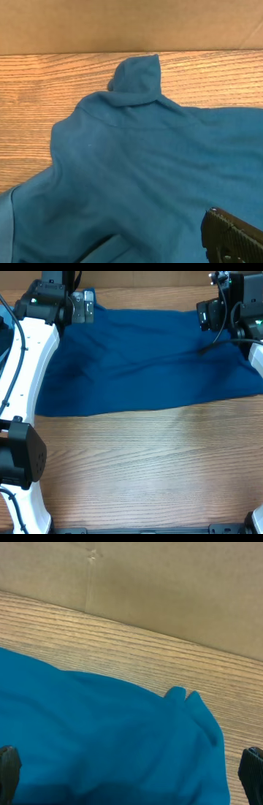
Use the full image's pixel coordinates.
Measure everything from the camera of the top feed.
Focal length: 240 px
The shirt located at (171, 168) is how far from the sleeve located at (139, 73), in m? 0.128 meters.
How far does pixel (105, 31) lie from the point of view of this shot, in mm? 313 millimeters.
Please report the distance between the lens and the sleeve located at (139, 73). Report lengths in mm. 314 millimeters.
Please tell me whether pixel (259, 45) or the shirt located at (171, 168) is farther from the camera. Pixel (259, 45).
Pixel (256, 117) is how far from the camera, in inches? 12.8 inches.
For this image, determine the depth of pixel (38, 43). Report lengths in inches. 12.8 inches.
